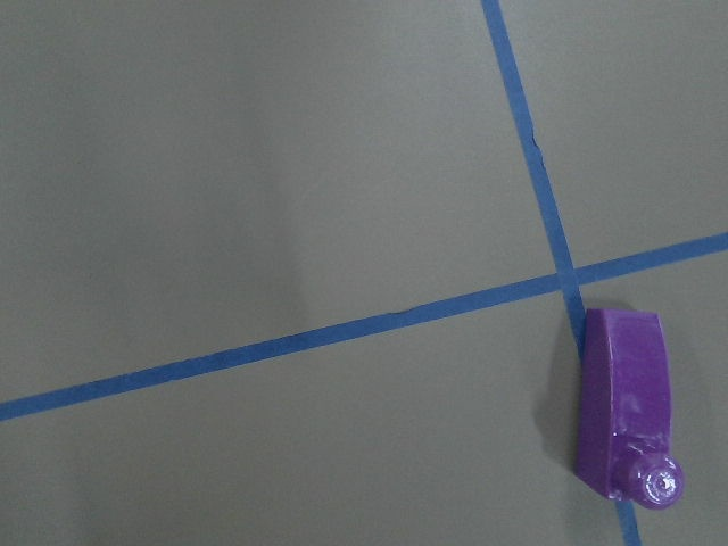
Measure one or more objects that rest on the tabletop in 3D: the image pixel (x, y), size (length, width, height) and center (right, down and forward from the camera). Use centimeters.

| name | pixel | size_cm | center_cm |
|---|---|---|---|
| purple plastic block | [623, 444] | [9.1, 3.4, 5.1] | [13.5, 6.6, 27.2] |

